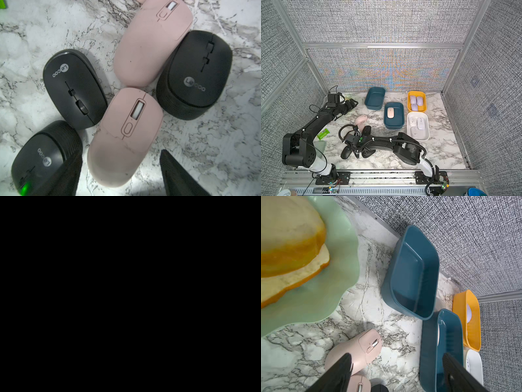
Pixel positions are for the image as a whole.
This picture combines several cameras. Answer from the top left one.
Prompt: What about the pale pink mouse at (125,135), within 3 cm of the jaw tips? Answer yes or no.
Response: yes

